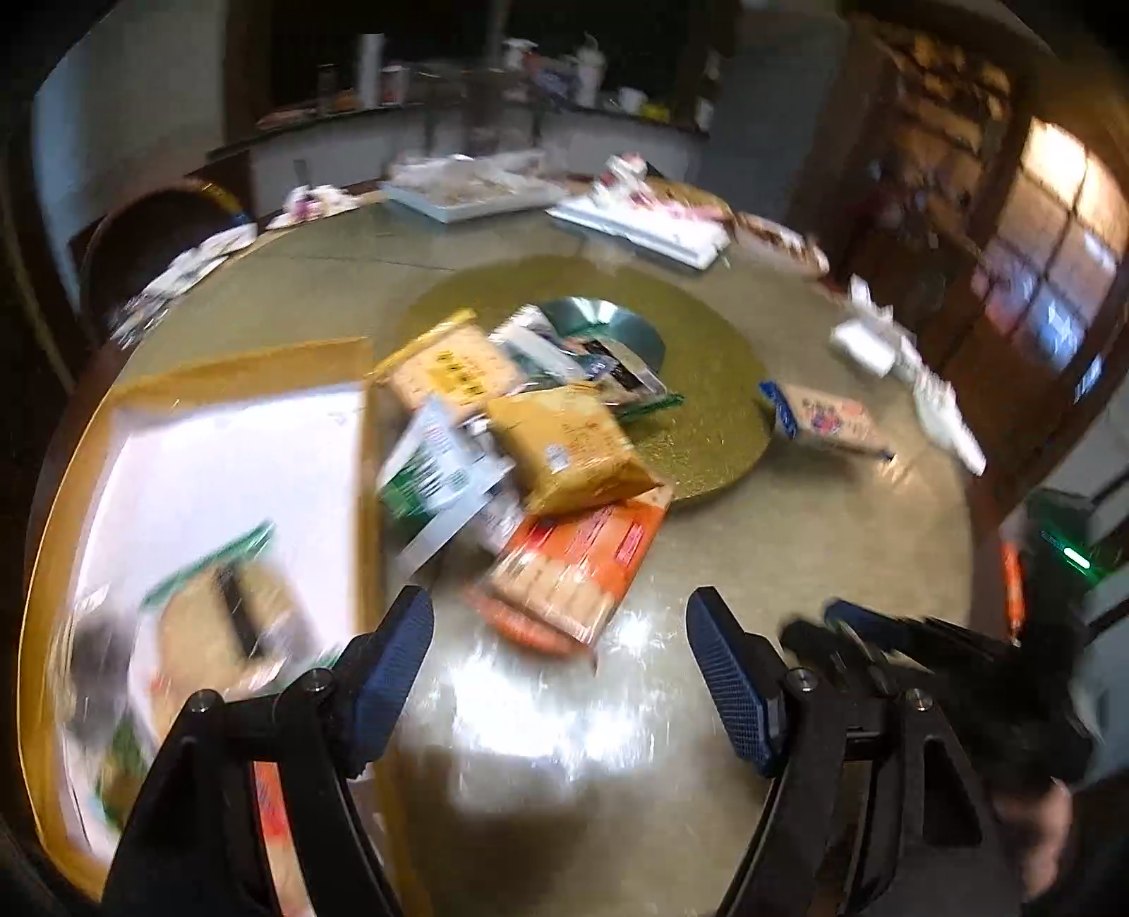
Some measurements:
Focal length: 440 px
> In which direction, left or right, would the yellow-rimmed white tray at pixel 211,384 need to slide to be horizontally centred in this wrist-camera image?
right
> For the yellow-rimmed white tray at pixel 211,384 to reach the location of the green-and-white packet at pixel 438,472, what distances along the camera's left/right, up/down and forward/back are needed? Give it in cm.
18.1 right; 6.1 down; 2.4 back
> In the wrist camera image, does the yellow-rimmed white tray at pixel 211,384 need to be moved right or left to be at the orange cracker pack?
right
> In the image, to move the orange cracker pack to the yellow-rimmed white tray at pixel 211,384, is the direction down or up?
up
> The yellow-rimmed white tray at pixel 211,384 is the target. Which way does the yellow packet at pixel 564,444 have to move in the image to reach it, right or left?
left
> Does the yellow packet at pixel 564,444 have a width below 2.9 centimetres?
no
